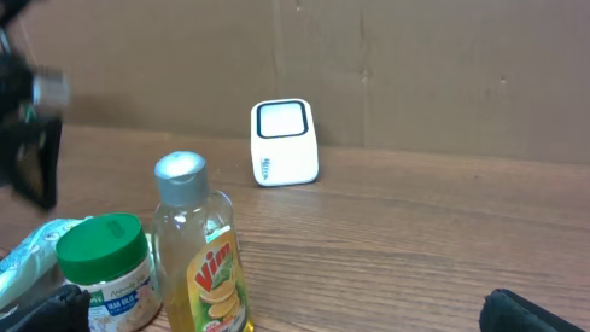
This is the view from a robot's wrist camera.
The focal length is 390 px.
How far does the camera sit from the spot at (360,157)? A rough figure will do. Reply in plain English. It's 24 inches away.
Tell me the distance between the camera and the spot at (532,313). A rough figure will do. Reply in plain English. It's 3 inches away.
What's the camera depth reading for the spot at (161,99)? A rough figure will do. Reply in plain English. Around 31 inches.
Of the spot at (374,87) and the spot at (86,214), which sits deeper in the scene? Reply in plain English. the spot at (374,87)
